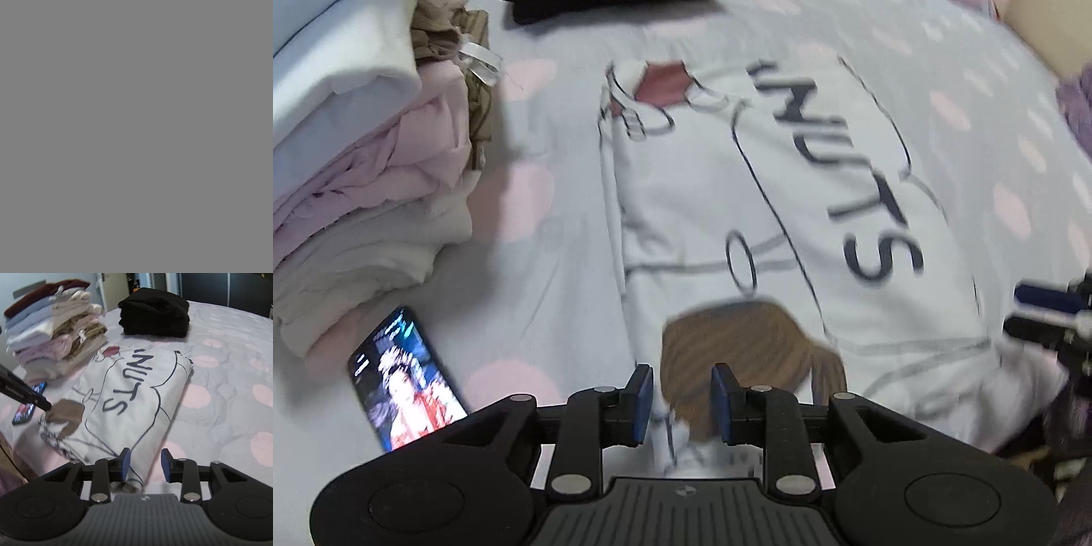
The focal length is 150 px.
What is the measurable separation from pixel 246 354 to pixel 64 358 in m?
0.571

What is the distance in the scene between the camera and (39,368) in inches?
17.00

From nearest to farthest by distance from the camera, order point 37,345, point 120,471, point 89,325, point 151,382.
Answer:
point 120,471, point 151,382, point 37,345, point 89,325

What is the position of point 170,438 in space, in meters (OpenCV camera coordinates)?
(0.053, 0.045, 0.239)

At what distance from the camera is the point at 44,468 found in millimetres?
236

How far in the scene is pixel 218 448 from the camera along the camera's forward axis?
0.213 metres

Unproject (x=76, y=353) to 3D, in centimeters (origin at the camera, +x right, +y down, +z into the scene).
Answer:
(-17.5, -16.1, 41.3)

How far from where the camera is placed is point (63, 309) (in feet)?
1.078

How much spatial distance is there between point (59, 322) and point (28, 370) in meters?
0.250

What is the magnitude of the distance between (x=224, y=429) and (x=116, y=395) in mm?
193

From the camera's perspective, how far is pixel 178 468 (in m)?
0.089

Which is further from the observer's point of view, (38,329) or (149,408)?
(38,329)

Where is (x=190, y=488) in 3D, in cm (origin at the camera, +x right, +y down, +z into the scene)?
(2.3, 3.5, 6.1)

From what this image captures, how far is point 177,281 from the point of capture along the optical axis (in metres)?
1.767

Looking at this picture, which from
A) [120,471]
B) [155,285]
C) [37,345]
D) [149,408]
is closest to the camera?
[120,471]

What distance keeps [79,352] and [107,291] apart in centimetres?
207.4

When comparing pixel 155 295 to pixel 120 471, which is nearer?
pixel 120 471

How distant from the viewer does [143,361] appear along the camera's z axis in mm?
310

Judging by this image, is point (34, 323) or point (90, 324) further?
point (90, 324)

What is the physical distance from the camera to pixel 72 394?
1.064ft

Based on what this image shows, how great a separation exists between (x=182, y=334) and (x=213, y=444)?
1.383 ft

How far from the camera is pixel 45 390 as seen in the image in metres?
0.409

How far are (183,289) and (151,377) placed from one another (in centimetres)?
251.5
